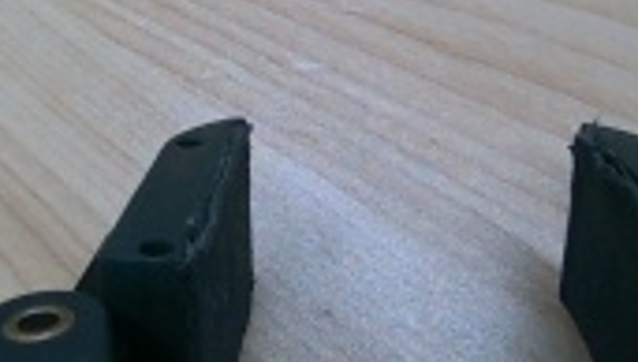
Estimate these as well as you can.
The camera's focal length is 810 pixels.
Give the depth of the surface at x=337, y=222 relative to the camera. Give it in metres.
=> 0.115 metres or so.
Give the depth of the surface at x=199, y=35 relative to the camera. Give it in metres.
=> 0.136 metres or so.
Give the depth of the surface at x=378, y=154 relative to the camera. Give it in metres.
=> 0.121 metres or so.
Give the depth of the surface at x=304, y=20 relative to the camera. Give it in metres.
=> 0.137 metres or so.
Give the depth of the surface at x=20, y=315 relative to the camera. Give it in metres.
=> 0.070 metres or so.
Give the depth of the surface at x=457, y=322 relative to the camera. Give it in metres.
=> 0.105 metres or so.
